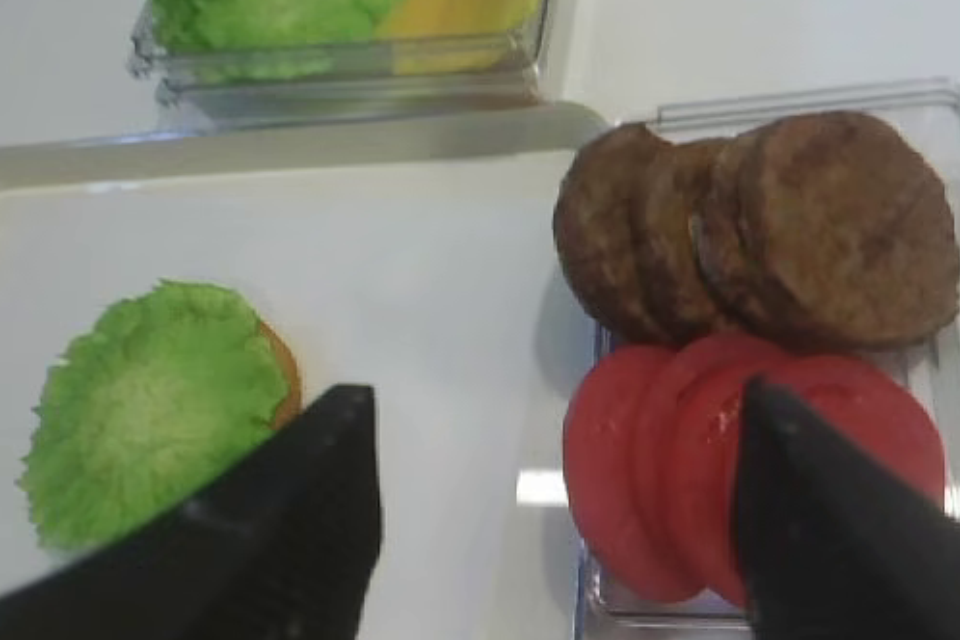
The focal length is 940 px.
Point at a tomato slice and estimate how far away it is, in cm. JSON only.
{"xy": [598, 434], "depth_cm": 30.4}
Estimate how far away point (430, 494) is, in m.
0.367
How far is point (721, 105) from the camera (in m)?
0.426
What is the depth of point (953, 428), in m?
0.334
